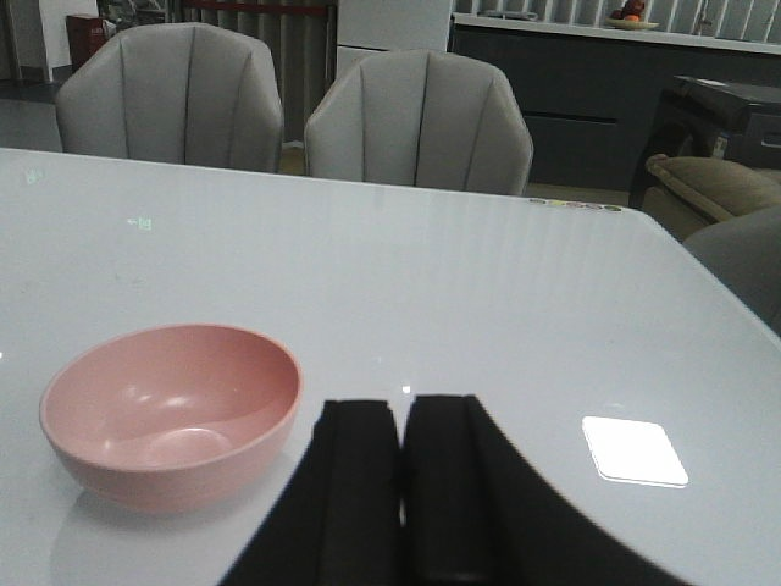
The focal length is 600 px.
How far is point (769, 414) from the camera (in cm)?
46.7
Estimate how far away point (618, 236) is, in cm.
80.3
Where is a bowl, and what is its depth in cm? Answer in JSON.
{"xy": [169, 415], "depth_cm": 38.0}
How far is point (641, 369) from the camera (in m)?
0.51
